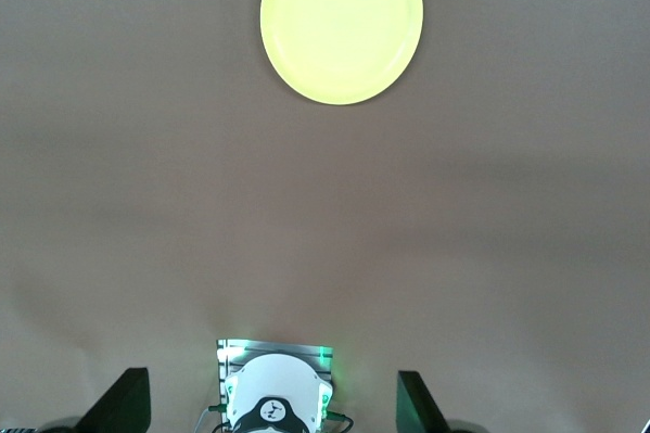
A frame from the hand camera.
<question>How far forward of the tool tip is the yellow plate near (340, 25), along the tool axis (inches)? No need to be exact. Just the number.</question>
<answer>14</answer>
<question>Compute the up-down displacement of the yellow plate near (340, 25) from the gripper's pointing axis in the tool frame. Measure in inches. No need to be exact. Just the number. Count up as positive.</question>
<answer>10</answer>
<question>Measure the sideways offset of the yellow plate near (340, 25) from the jaws. Measure in inches. No need to be exact. Just the number. Use signs: + is right.</question>
<answer>2</answer>
